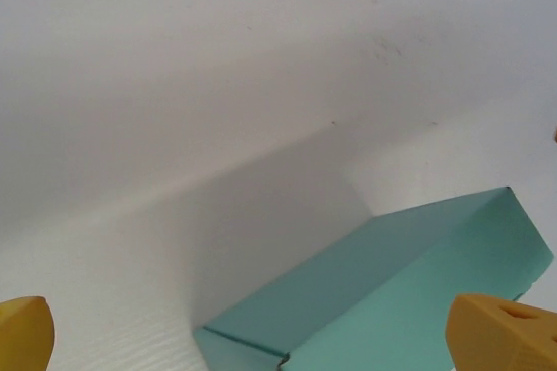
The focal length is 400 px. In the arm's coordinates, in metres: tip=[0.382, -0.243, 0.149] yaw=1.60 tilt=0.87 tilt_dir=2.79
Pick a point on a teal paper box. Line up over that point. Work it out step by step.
Teal paper box: pixel (342, 334)
Where the gripper would land: (147, 311)
Error right in the image ≈ 0.047 m
Error up in the image ≈ -0.006 m
Image right, in the arm's axes = (cos(yaw), sin(yaw)) = (cos(1.60), sin(1.60)) = (-0.029, 1.000)
Image up, in the arm's axes = (-sin(yaw), cos(yaw)) = (-1.000, -0.029)
Move = error right · image right + error up · image up = 0.047 · (-0.029, 1.000) + (-0.006) · (-1.000, -0.029) = (0.005, 0.047) m
Target = tip + move = (0.382, -0.243) + (0.005, 0.047) = (0.387, -0.196) m
Distance to move = √(0.005² + 0.047²) = 0.047 m
Already lined up (within 0.02 m)? 0.047 ≥ 0.02, so no
